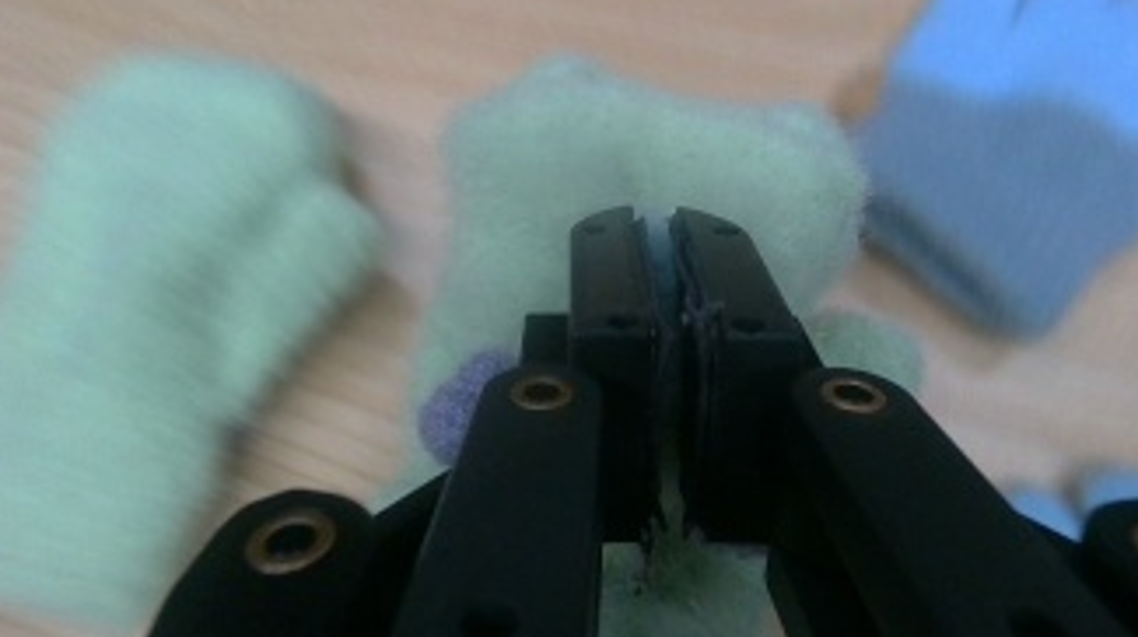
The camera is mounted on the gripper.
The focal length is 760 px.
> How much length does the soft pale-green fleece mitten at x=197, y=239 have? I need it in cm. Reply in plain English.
My estimate is 10.9 centimeters.
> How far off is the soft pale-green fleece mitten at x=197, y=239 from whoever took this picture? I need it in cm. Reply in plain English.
That's 14.7 centimeters.
